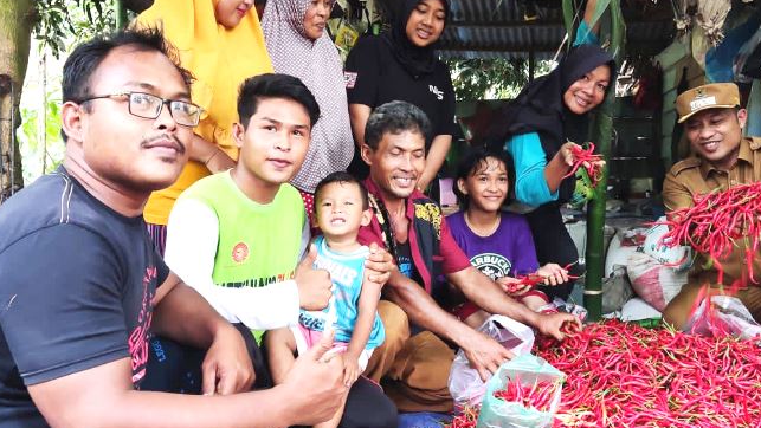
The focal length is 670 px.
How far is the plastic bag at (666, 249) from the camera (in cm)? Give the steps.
Opposite edges: (653, 224), (688, 268)
Physical span ≈ 31.8 cm
Span in pixels = √((688 - 653)² + (268 - 224)²) = 56 px
Distance from the camera = focal length × physical span / span in pixels = 670 × 31.8 / 56 = 380.5 cm
